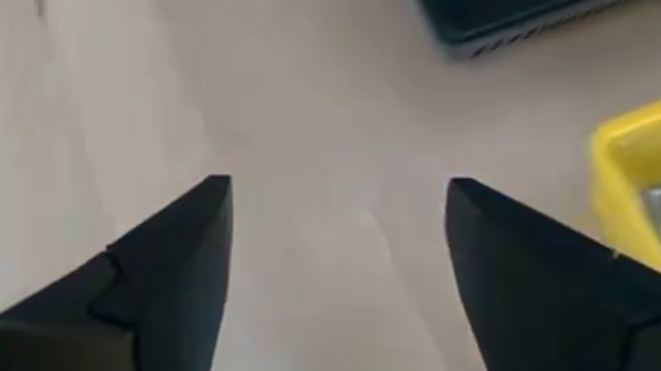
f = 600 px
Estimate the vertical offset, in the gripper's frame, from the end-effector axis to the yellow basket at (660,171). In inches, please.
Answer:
down by 1.6 inches
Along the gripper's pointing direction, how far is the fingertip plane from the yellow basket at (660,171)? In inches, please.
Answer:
approx. 3.6 inches
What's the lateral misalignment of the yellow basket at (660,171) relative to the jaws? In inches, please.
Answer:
right by 4.7 inches
